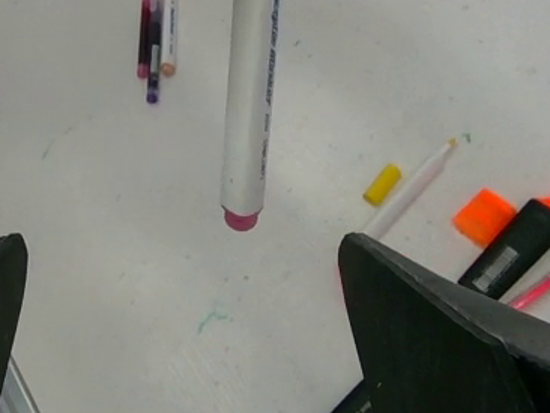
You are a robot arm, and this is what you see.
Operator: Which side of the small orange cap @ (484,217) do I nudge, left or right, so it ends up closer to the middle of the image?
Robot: Right.
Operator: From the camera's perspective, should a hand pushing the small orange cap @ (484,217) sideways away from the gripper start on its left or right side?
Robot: Left.
